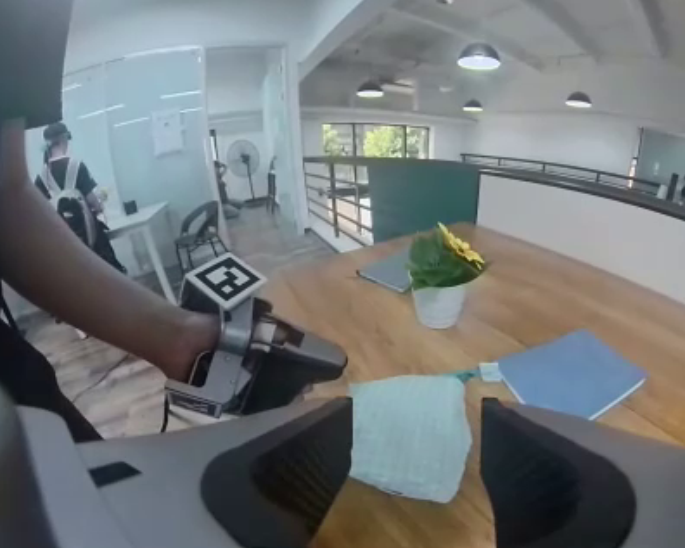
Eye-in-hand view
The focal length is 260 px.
* **pixel (246, 196) range from camera:** 4.1 metres.
* **pixel (185, 185) depth value:** 2.9 metres.
* **nearest to cam (pixel (241, 57)|pixel (360, 393)):** Pixel (360, 393).
* **pixel (291, 189) distance from lens:** 3.4 metres.
* **pixel (185, 185)–pixel (246, 196) distance:** 1.3 metres.
* **pixel (265, 172) camera depth:** 4.1 metres.
* **direct distance pixel (265, 172)–pixel (396, 412):** 4.4 metres.
